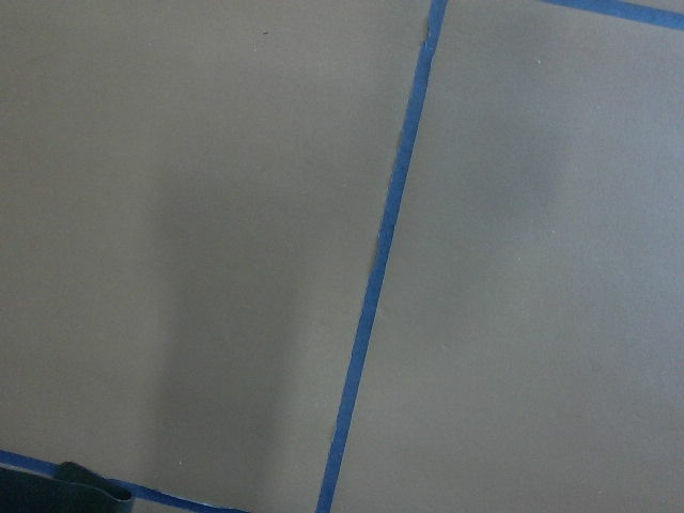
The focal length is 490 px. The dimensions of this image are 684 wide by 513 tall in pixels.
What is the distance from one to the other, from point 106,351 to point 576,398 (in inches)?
13.06

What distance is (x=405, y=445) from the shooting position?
347mm

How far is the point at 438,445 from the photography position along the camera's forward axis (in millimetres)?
346

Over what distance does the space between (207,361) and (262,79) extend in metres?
0.20

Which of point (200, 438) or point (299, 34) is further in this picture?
point (200, 438)

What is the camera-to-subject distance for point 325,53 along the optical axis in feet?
1.08

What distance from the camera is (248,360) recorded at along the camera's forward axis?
0.35m

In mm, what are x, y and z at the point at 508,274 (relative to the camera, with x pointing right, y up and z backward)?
(112, -13, -335)

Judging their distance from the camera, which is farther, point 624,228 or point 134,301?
point 134,301

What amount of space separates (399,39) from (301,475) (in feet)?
1.01

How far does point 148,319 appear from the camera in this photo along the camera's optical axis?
13.82 inches

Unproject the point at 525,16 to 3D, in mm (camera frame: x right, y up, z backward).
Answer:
(119, 156, -322)

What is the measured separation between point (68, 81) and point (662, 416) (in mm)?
468

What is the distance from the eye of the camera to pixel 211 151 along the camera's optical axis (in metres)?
0.34

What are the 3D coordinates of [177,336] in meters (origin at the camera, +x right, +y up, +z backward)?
(-0.117, -0.058, -0.351)

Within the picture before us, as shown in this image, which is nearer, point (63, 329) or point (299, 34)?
point (299, 34)

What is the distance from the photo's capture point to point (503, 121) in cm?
32.8

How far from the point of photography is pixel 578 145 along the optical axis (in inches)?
12.84

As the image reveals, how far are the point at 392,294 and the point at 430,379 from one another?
6.5 centimetres

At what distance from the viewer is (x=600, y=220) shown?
32.9 cm

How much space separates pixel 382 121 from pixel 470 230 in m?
0.10
